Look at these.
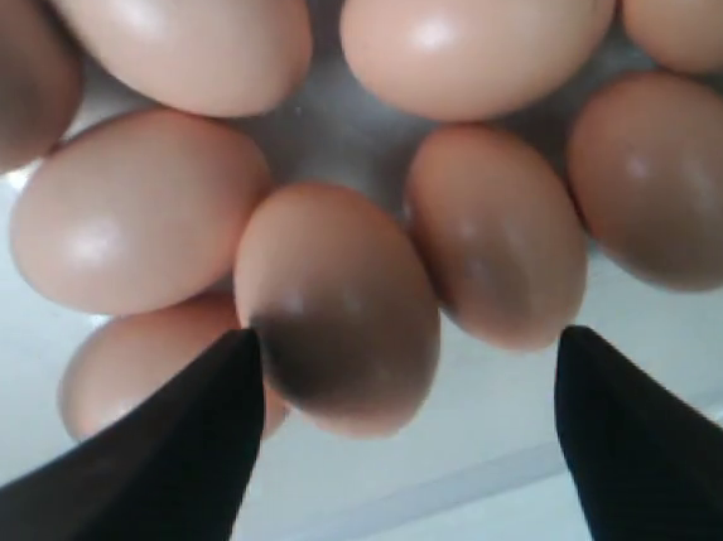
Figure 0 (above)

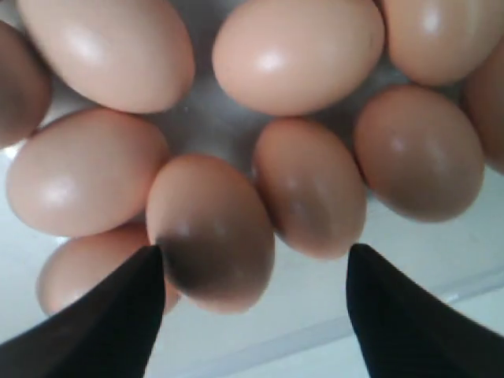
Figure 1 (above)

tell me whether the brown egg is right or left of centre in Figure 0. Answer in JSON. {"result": "right"}
